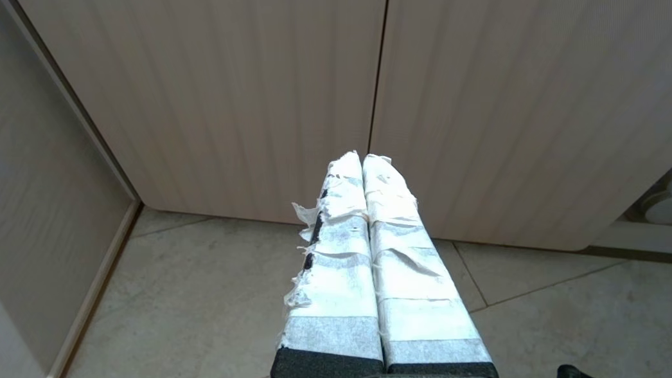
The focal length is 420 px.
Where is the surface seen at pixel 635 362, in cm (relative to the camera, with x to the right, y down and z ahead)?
(52.4, 30.3, 73.2)

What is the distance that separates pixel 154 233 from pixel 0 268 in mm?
320

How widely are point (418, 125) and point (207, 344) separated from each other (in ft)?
1.703

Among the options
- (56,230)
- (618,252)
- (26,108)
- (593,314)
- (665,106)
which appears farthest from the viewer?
(618,252)

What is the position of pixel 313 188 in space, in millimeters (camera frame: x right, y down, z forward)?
(-38, -1, 725)

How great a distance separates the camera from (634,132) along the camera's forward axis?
0.548 meters

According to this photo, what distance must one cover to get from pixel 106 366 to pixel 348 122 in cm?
58.3

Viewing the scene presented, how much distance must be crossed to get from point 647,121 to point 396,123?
0.312m

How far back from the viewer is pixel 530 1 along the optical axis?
0.423 m

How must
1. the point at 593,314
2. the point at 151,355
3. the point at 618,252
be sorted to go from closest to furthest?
the point at 151,355 < the point at 593,314 < the point at 618,252

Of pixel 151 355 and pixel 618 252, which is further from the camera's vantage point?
pixel 618 252

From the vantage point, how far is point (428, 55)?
0.484 metres

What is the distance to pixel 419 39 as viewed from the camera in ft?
1.536

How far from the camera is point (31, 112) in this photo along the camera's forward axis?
1.889 ft

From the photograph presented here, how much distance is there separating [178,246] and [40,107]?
0.363 metres

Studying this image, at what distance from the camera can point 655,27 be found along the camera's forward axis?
433 millimetres

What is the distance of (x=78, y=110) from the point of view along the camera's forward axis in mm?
657

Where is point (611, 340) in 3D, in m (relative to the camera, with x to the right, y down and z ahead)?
(0.497, 0.273, 0.755)

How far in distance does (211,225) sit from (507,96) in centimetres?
62.6

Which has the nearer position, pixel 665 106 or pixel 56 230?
pixel 665 106

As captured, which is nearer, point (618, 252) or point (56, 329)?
point (56, 329)

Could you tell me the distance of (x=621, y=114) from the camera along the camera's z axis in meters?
0.527

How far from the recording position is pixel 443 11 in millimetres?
439
